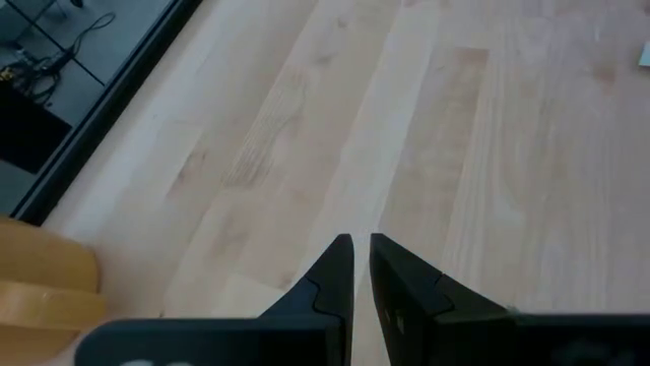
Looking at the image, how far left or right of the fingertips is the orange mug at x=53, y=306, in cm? 17.0 cm to the left
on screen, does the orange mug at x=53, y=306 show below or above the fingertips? below
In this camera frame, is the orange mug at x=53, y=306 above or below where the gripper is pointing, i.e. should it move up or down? down
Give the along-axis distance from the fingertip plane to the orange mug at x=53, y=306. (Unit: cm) around 5.7 cm
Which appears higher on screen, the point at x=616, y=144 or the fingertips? the point at x=616, y=144
